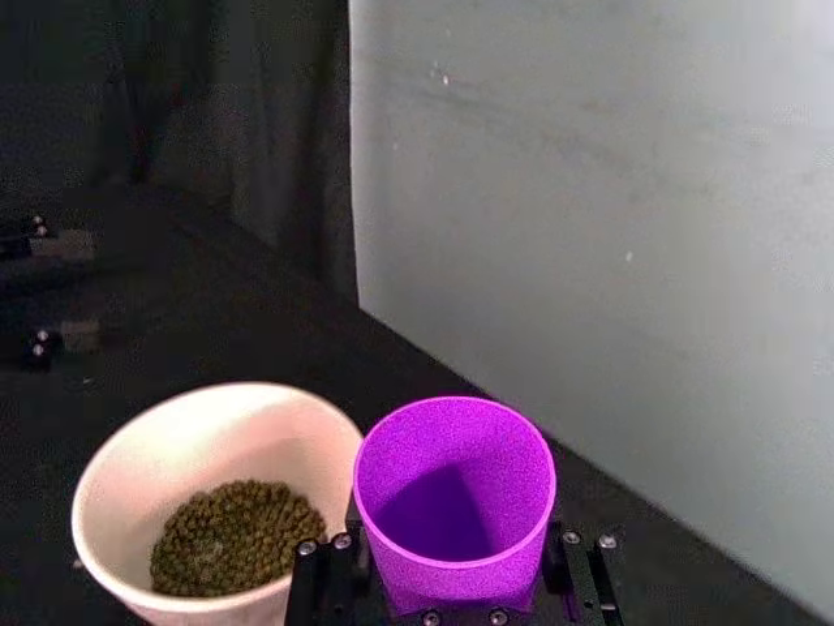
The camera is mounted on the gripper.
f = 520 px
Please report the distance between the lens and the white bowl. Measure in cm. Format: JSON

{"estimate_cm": 28.8}

